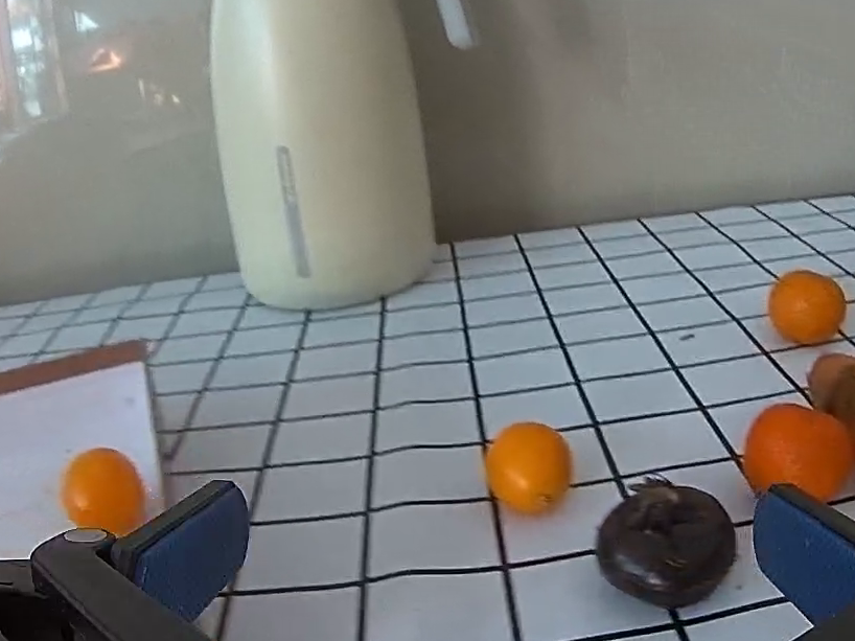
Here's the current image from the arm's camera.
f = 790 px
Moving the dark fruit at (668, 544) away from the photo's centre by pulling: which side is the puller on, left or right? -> right
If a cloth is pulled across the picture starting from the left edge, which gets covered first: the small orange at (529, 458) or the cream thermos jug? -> the cream thermos jug
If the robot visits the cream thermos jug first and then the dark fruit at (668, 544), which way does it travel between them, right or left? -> right
